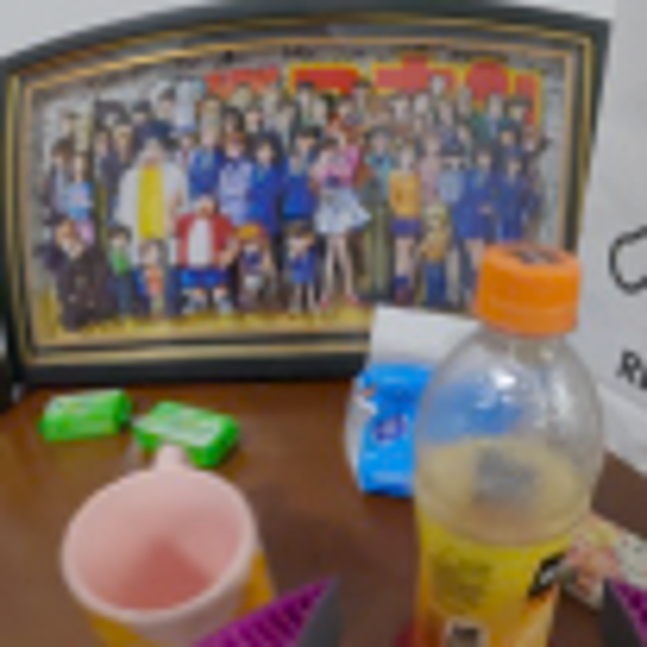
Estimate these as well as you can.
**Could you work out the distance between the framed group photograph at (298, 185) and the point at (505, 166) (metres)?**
About 0.189 metres.

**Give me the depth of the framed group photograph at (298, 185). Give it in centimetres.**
48.5 centimetres, roughly.

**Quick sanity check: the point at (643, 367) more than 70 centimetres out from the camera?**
No.

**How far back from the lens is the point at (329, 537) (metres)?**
0.339 metres, roughly.

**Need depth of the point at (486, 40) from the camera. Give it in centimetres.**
Close to 44.3 centimetres.

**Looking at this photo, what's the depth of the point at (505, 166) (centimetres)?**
That's 47.4 centimetres.

